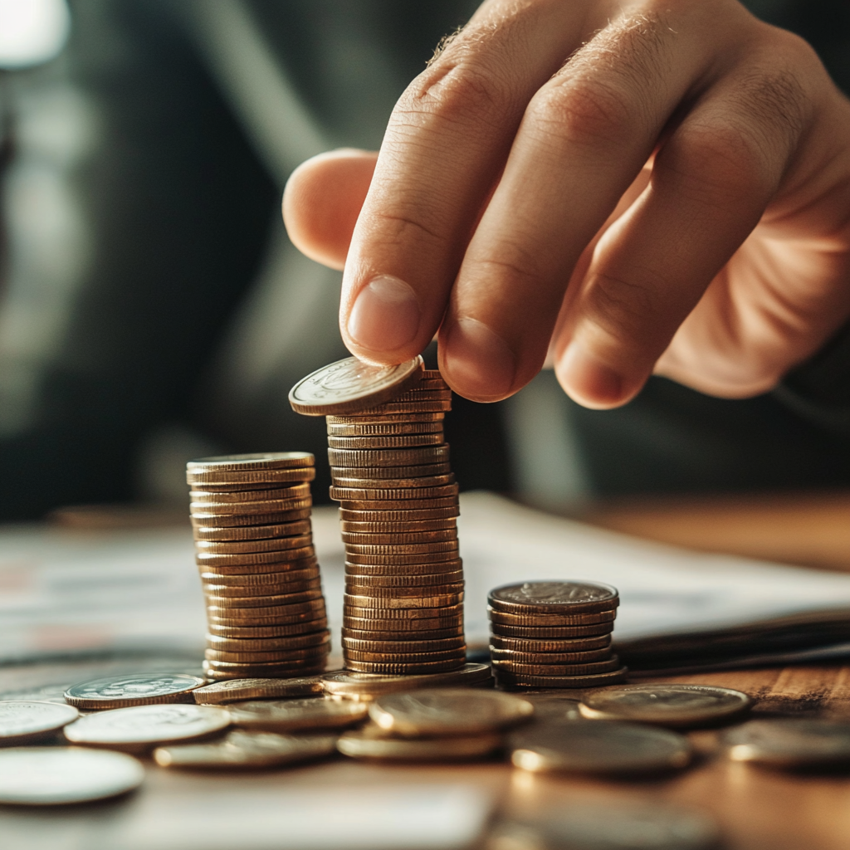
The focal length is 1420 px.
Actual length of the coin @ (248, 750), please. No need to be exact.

25mm

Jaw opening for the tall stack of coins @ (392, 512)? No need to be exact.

19mm

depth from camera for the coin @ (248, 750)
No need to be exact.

194mm

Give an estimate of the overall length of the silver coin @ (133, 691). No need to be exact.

22mm

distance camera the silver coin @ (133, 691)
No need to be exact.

229mm

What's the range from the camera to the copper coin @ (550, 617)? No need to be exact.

228mm

